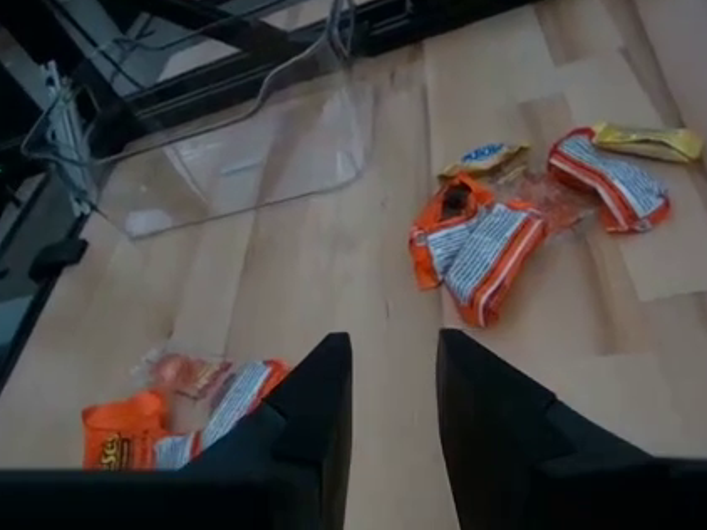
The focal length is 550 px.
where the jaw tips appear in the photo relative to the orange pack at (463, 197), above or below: Below
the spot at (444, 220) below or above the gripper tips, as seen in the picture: Above
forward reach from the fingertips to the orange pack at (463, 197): 21 cm
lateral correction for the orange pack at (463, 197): Right
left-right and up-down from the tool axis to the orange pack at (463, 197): 7 cm to the right and 2 cm down
